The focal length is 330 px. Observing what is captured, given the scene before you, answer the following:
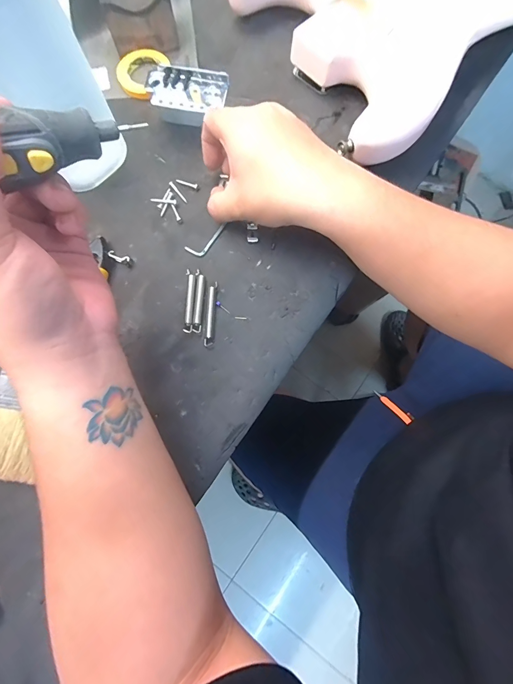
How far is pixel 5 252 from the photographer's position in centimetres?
15.2

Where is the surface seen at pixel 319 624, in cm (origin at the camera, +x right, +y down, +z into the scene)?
(17.7, 79.2, 92.0)

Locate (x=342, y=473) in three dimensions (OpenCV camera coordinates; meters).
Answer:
(0.126, 0.192, 0.478)

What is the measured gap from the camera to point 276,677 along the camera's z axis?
0.217 m

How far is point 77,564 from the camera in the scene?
0.186m

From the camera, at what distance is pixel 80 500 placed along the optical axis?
186mm

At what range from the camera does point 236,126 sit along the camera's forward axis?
26.8 centimetres

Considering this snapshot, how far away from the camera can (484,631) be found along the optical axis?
163mm

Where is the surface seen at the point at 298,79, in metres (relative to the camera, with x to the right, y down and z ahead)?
(0.049, -0.303, 0.378)

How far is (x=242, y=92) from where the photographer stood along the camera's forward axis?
1.232 ft

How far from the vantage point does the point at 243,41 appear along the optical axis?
1.272ft

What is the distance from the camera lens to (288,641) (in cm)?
88.5

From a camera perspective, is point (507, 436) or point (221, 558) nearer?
point (507, 436)

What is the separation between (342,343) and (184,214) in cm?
81.8

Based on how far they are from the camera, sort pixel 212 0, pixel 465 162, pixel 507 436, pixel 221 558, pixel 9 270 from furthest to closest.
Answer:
1. pixel 221 558
2. pixel 465 162
3. pixel 212 0
4. pixel 507 436
5. pixel 9 270

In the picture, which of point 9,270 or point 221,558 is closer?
point 9,270

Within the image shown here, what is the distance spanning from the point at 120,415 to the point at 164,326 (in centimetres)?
12.5

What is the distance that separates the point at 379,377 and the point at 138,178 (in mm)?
929

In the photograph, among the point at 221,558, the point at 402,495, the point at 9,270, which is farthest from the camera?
the point at 221,558

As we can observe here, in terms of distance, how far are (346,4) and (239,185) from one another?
255 millimetres

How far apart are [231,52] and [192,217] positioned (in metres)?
0.220

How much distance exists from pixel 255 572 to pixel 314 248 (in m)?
0.993

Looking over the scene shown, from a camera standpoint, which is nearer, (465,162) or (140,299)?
(140,299)
